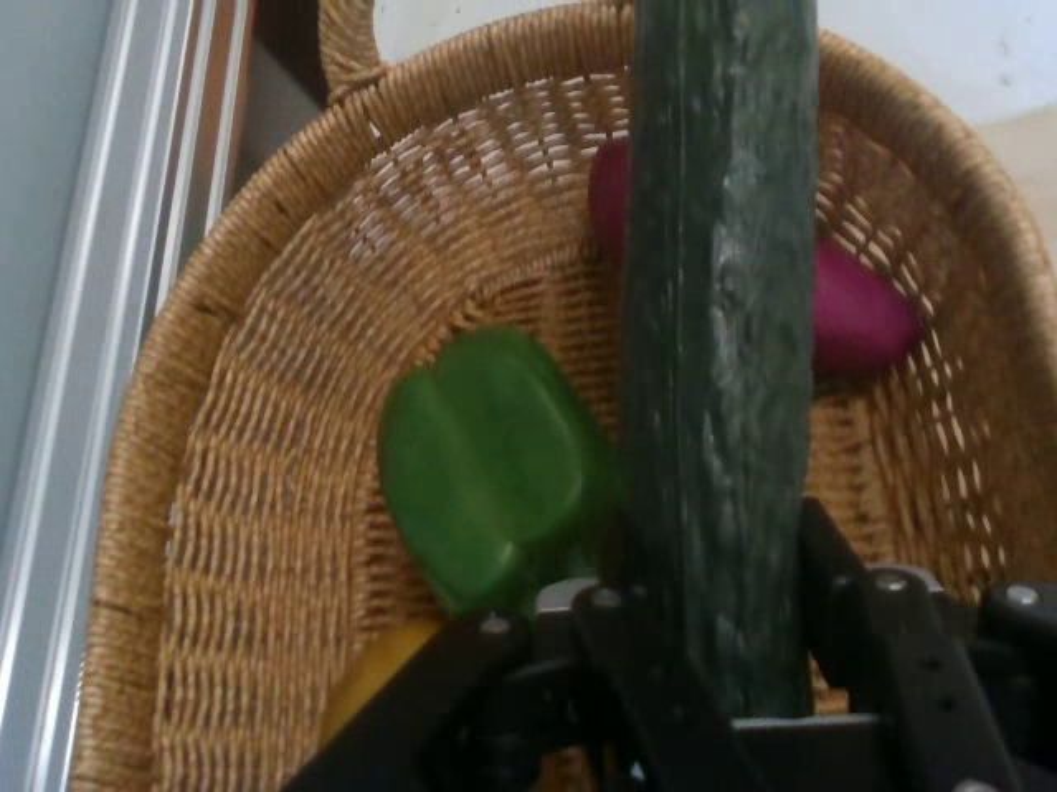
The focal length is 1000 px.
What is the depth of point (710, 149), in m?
0.162
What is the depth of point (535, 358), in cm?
27.6
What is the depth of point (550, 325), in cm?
33.9
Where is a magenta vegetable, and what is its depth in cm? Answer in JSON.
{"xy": [861, 311], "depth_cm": 27.4}
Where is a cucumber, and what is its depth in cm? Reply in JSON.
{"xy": [720, 330], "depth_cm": 15.9}
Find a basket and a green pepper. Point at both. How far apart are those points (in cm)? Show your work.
Basket: at (248, 543), depth ~ 32.5 cm
Green pepper: at (488, 466), depth ~ 26.4 cm
Difference across the image ~ 8.5 cm
Depth difference = 32.5 - 26.4 = 6.1 cm
Straight-line distance = sqrt(difference across the image**2 + depth difference**2) = sqrt(8.5**2 + 6.1**2) = 10.5 cm
